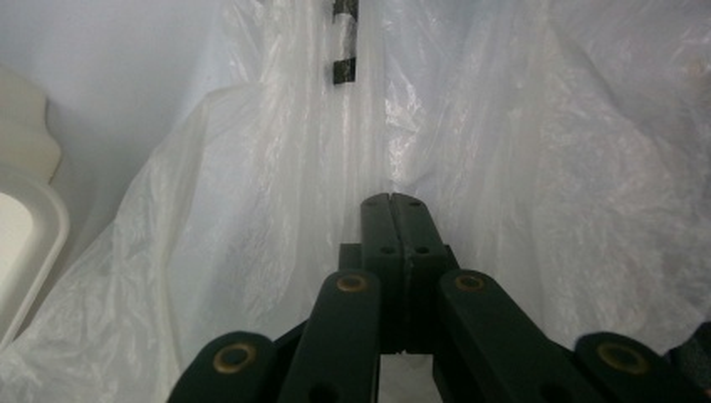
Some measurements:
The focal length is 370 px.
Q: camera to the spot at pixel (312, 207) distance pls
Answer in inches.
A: 4.5
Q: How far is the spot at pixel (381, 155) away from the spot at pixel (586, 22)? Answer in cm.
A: 8.5
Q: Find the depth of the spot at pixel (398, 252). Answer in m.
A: 0.081
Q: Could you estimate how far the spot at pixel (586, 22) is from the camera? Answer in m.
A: 0.123
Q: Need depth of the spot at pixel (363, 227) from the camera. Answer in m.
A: 0.090
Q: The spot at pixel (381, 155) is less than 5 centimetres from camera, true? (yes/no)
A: No
